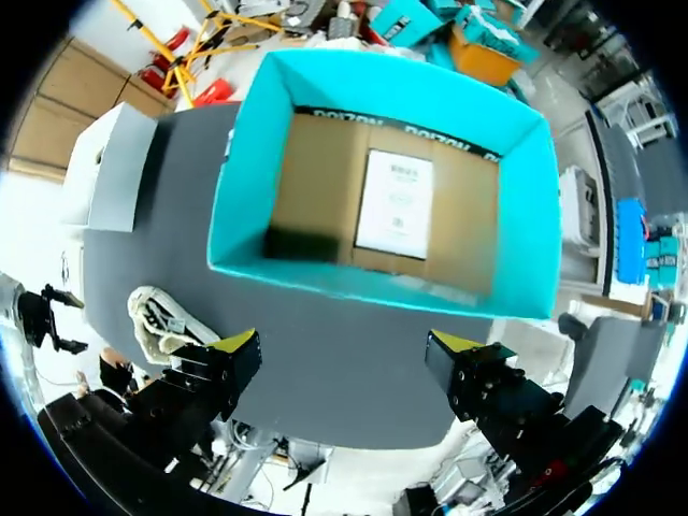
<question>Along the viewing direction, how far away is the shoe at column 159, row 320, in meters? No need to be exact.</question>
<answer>Estimated at 0.30 meters.</answer>
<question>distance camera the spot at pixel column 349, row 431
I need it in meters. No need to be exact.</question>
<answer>0.36 meters.</answer>
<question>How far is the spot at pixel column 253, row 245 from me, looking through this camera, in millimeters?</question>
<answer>Roughly 295 millimeters.</answer>
